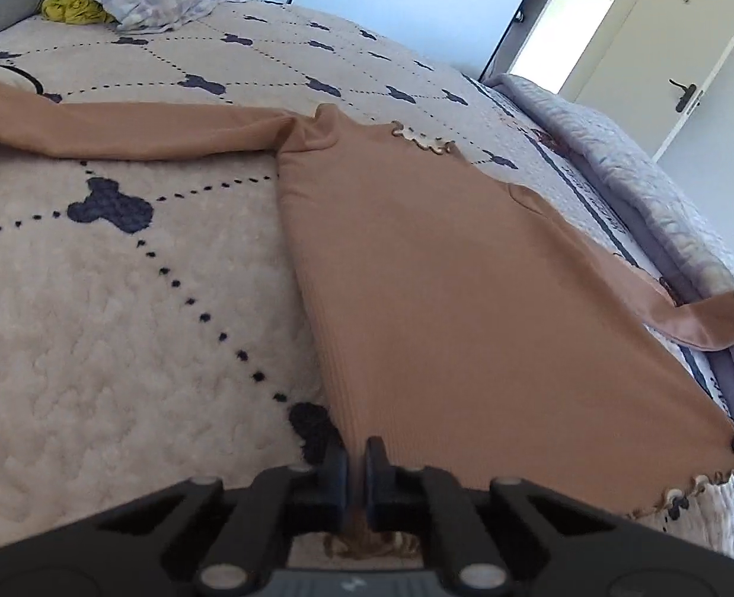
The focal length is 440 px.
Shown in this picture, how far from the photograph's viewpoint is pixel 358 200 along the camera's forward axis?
33.4 cm

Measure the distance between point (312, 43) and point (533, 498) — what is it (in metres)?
0.926

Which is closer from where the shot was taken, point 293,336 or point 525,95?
point 293,336

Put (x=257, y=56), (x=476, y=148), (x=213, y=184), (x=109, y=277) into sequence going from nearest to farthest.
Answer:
1. (x=109, y=277)
2. (x=213, y=184)
3. (x=257, y=56)
4. (x=476, y=148)

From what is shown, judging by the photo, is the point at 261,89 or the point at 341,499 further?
the point at 261,89

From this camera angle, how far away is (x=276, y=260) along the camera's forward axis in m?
0.276

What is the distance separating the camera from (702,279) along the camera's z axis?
538mm

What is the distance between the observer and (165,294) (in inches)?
8.67

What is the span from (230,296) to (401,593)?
207 mm

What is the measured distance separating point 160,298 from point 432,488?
18.1 centimetres

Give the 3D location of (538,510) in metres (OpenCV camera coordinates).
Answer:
(0.036, 0.043, 0.080)

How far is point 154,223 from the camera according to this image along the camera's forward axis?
0.256m

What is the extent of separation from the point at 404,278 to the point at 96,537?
233 millimetres

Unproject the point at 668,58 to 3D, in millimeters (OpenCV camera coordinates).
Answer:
(1560, -1293, 1653)

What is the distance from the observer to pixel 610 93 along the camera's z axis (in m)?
2.058

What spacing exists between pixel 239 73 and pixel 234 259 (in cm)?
39.6

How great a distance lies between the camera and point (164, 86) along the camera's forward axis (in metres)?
0.417

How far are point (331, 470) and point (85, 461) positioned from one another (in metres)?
0.109

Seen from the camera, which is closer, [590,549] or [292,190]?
[590,549]

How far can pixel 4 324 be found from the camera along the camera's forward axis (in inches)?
6.20

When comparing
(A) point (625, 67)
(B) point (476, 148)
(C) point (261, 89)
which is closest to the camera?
(C) point (261, 89)

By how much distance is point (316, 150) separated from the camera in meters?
0.384

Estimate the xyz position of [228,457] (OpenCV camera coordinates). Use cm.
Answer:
(-5.8, 6.6, 17.2)
